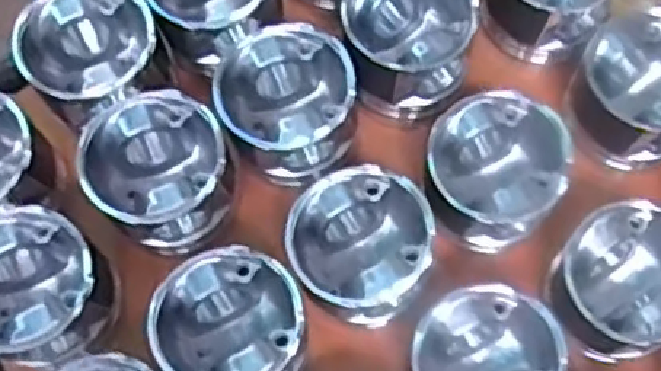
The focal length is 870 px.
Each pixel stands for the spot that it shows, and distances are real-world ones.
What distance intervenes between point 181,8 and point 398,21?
0.162m

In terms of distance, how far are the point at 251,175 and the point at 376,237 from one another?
11.0 cm

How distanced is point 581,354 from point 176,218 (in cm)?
30.4

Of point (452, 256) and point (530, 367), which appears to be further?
point (452, 256)

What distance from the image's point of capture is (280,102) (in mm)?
632

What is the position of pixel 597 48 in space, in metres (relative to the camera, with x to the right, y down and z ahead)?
(0.184, -0.094, 0.597)

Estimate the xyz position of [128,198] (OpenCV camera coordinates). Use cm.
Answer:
(-14.0, 0.9, 62.2)

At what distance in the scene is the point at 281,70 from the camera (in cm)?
62.3

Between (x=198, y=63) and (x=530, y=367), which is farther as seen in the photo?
(x=198, y=63)

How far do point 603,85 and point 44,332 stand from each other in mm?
411

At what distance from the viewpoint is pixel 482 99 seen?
58.2 cm

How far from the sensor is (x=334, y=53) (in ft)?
2.022

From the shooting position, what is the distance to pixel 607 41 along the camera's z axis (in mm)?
595

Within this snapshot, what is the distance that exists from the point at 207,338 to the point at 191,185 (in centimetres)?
10.2

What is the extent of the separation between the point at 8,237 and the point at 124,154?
0.302 ft

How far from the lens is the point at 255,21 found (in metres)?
0.635

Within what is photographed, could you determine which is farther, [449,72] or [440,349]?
[449,72]

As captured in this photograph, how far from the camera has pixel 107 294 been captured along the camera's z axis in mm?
596

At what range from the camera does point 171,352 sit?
1.878 ft

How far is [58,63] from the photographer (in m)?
0.649

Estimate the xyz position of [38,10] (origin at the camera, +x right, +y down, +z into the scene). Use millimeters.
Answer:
(-201, -120, 626)
